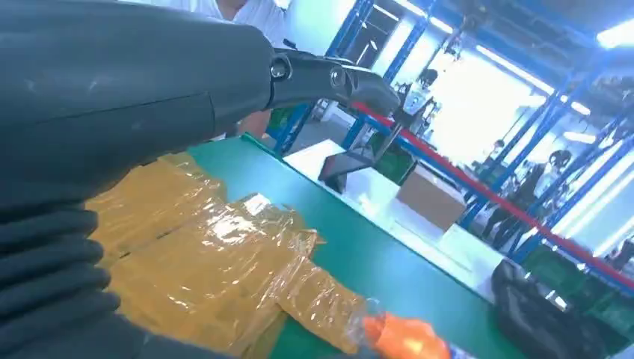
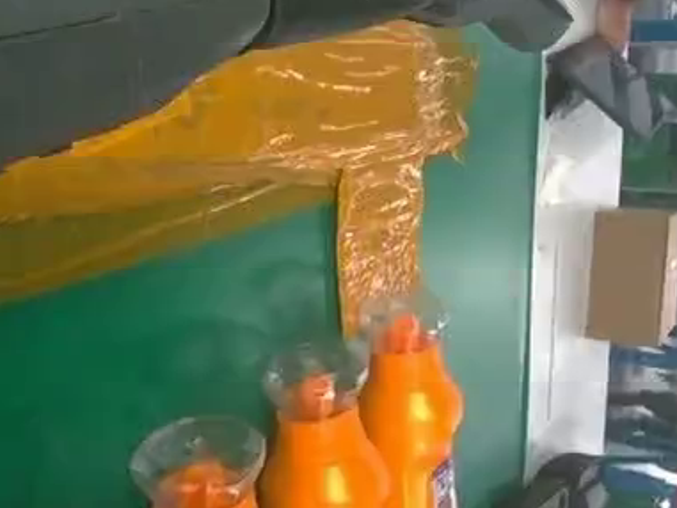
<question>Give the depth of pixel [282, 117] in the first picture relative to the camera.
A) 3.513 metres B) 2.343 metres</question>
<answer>B</answer>
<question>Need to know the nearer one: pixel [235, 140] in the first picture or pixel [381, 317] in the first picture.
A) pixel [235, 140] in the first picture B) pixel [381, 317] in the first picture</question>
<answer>B</answer>
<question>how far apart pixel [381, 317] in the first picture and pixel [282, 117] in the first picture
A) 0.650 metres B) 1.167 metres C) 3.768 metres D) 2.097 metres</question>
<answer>D</answer>
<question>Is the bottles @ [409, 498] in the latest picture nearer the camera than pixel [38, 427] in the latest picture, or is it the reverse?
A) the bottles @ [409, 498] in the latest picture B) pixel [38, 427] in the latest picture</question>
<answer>B</answer>
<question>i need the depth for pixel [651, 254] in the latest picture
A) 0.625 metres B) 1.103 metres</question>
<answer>B</answer>
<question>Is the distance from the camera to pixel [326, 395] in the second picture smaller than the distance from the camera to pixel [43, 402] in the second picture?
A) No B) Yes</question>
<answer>A</answer>
